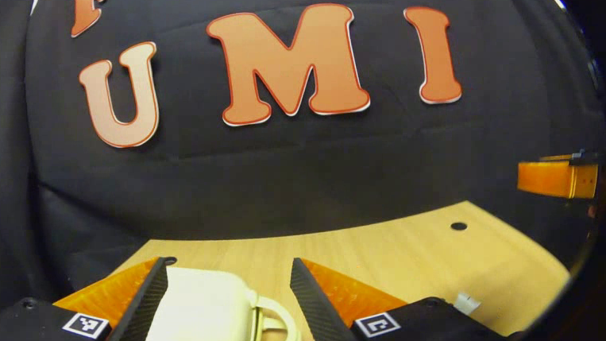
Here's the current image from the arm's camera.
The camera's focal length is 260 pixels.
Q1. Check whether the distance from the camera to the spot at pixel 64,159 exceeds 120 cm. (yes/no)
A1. No.

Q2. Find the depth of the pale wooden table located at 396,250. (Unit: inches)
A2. About 26 in.

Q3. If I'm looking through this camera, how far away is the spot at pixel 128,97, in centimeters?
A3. About 55 cm.

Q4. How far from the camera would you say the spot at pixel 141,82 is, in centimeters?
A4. About 54 cm.

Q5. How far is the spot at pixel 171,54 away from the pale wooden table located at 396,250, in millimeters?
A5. About 859 mm.

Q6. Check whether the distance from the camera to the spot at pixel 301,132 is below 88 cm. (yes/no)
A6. Yes.

